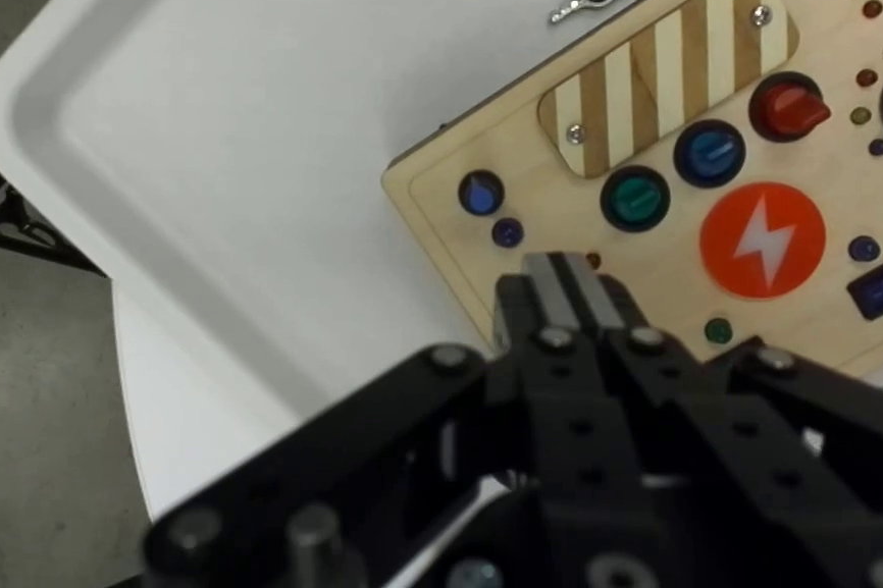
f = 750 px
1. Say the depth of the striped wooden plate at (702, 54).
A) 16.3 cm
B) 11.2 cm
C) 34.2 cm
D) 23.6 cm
D
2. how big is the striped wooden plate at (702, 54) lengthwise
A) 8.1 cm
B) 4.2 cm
A
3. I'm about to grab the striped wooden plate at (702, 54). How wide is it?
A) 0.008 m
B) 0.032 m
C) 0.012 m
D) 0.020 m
B
